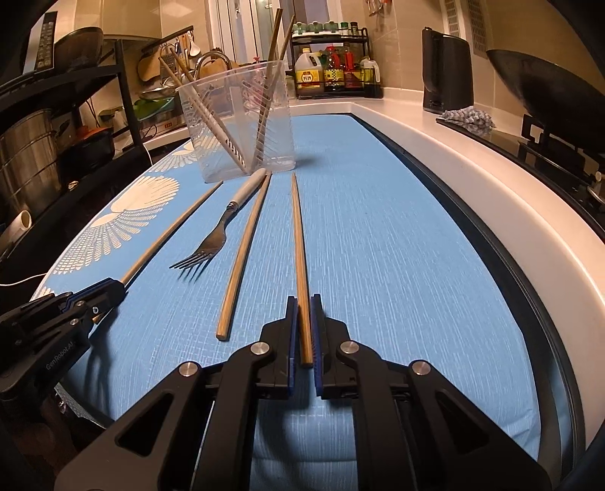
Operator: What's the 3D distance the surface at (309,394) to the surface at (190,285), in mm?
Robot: 110 millimeters or so.
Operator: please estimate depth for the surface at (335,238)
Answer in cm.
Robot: It's 17.8 centimeters away.
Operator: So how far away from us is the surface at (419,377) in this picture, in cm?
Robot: That's 6.1 centimeters.
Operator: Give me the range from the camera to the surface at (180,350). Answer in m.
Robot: Approximately 0.111 meters.
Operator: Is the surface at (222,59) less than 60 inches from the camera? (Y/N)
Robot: Y
